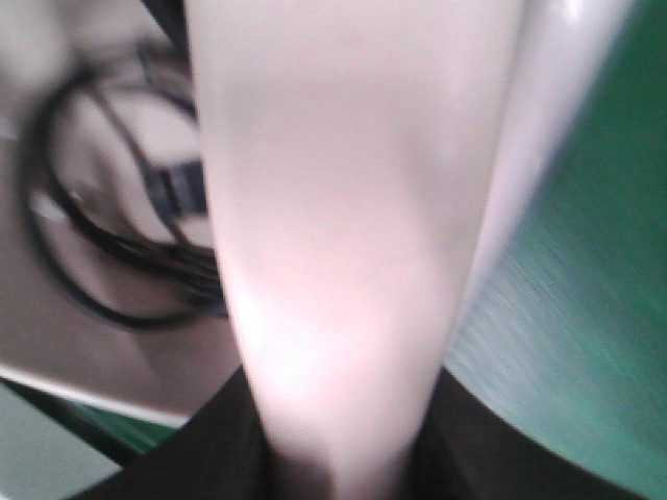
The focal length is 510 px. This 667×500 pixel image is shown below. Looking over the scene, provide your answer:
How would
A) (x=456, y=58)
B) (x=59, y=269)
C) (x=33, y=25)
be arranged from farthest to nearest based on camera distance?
(x=59, y=269) → (x=33, y=25) → (x=456, y=58)

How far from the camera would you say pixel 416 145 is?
0.068 metres

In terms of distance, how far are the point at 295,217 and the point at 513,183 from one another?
0.090 m

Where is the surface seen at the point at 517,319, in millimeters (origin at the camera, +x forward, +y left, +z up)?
(164, -59, -28)

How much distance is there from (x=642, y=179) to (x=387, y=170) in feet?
0.329

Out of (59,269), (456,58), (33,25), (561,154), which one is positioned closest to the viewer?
(456,58)

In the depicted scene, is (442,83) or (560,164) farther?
(560,164)

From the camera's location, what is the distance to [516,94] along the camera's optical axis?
0.138 metres

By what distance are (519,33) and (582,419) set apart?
12.6 cm

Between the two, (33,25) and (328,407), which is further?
(33,25)

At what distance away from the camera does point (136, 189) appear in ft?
0.678

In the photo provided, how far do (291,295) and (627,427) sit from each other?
15.1cm

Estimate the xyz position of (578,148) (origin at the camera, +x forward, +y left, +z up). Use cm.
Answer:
(13.6, -6.5, 2.2)

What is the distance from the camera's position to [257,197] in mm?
71

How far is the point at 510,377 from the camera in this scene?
17.4cm

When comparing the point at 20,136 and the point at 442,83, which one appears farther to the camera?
the point at 20,136

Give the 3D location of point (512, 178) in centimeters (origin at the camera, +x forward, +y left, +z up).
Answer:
(14.1, -4.9, 1.4)

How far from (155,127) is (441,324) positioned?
0.481 feet

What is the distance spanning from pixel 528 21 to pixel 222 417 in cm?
11.3

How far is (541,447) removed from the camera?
6.9cm

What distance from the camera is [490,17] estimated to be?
63 mm

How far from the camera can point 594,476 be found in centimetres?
6.1

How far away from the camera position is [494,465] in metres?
0.064
